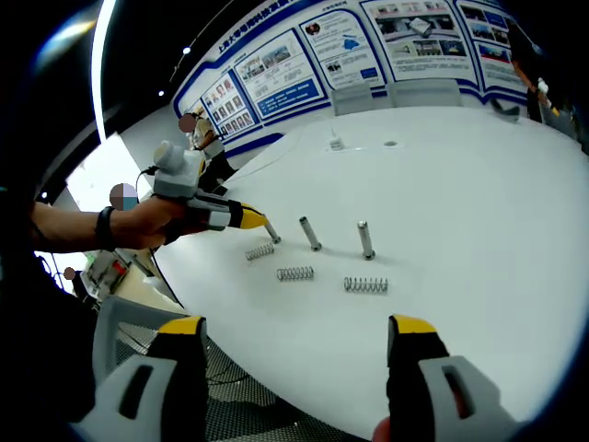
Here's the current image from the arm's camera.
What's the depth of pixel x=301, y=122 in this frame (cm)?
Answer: 238.5 centimeters from the camera.
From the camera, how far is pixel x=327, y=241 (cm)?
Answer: Roughly 29.5 centimeters from the viewpoint.
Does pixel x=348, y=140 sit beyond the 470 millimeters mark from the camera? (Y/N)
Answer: Y.
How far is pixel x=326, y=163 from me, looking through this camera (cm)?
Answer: Maybe 52.2 centimeters.
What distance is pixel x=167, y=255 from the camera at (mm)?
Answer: Its depth is about 523 millimeters.
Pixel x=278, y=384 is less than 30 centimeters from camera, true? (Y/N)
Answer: Y.
